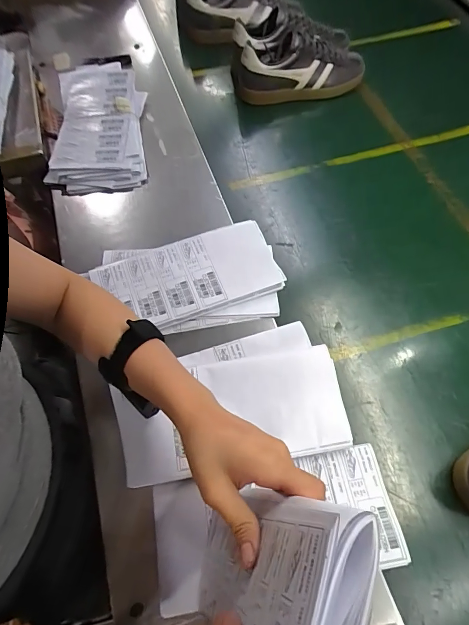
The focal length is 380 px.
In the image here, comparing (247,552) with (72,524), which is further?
(72,524)

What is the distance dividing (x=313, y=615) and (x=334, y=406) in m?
0.282

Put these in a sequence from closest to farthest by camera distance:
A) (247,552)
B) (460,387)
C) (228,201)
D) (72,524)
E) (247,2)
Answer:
(247,552), (72,524), (460,387), (228,201), (247,2)

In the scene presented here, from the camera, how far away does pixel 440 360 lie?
0.521 meters

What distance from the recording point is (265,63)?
73.1cm

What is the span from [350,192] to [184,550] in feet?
1.885

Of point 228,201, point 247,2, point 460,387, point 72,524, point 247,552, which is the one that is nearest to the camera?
point 247,552

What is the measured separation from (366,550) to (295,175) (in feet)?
2.047

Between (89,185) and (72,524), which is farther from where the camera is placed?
(89,185)

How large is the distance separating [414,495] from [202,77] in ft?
2.914

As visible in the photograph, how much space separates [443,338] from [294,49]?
0.594 meters

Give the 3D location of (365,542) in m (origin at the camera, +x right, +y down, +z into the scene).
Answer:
(0.064, 0.113, 0.186)

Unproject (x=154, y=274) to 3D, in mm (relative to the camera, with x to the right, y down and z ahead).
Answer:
(-113, -53, 535)

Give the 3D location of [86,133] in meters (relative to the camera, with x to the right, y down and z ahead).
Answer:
(-0.259, -0.314, 0.660)

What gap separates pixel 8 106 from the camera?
2.311ft

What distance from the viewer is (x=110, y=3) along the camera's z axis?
985 millimetres

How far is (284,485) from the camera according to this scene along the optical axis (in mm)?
267

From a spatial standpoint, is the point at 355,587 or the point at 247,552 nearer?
the point at 355,587

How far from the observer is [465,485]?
430 mm

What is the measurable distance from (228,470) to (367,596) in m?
0.128

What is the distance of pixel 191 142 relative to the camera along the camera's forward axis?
0.682 meters

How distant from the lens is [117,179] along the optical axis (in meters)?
0.627

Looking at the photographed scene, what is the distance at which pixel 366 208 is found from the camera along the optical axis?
0.626m
